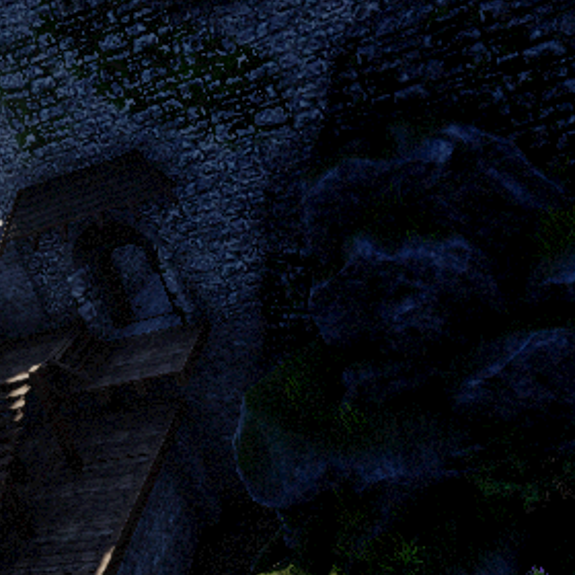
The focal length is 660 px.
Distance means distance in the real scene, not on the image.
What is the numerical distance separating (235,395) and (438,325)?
8256mm

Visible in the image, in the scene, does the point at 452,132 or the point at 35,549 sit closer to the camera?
the point at 452,132

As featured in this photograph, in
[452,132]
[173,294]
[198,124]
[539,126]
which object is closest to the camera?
[452,132]

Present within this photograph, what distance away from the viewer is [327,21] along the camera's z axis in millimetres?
16437

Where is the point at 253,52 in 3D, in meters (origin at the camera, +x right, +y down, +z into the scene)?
(-0.87, -6.27, 16.93)

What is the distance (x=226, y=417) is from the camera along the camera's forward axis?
21688mm

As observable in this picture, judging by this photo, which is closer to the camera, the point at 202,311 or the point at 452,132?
the point at 452,132

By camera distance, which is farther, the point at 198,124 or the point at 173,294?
the point at 173,294

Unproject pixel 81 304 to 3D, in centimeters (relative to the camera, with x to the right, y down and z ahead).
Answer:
(-659, 57, 2057)

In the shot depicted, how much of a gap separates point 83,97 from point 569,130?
12.5m

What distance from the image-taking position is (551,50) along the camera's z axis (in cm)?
1569

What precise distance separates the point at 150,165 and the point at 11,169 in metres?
4.82

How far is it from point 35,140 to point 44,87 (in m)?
1.71

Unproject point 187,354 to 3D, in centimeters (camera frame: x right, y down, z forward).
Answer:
(-281, 175, 1846)

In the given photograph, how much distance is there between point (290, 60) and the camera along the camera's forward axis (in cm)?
1695

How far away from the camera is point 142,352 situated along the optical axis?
19.6 metres

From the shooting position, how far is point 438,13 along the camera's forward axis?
15856 mm

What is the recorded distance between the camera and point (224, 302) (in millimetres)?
20169

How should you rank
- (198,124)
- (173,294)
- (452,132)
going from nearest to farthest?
(452,132), (198,124), (173,294)

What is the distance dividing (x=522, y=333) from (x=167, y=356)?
919cm

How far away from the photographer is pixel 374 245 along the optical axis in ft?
49.1

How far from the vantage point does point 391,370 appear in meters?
15.7

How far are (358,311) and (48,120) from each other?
34.3 feet
